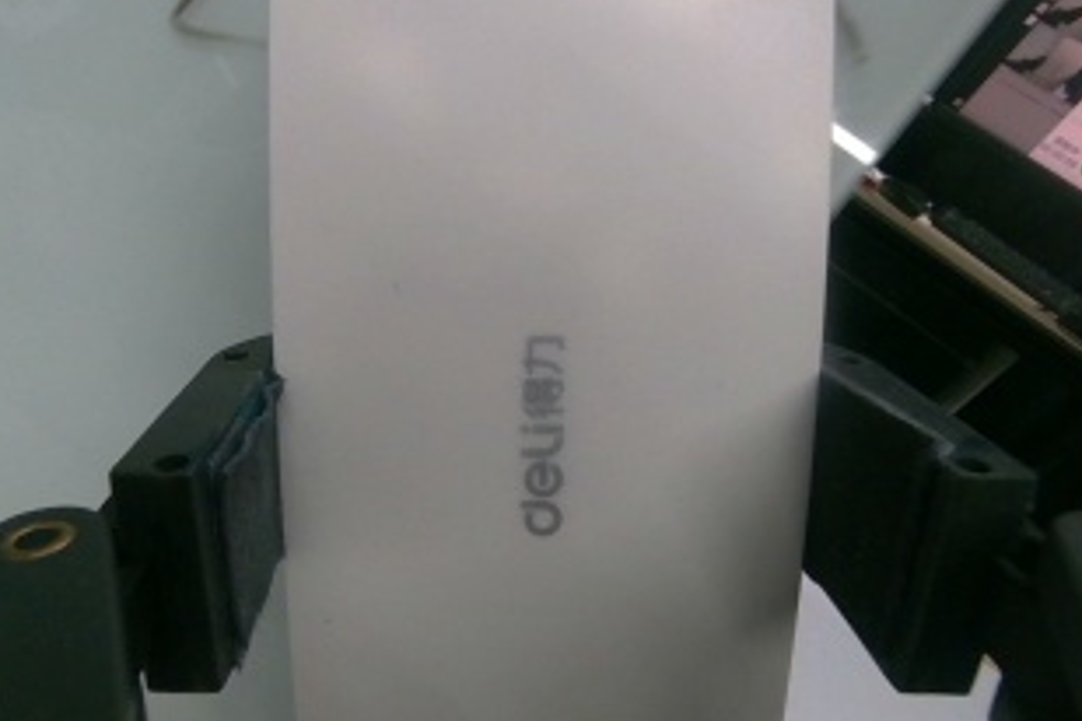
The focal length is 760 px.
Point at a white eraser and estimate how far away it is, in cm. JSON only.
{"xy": [544, 299], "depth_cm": 8.6}
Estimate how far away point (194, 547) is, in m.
0.069
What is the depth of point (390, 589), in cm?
8.8
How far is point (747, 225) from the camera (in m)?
0.085
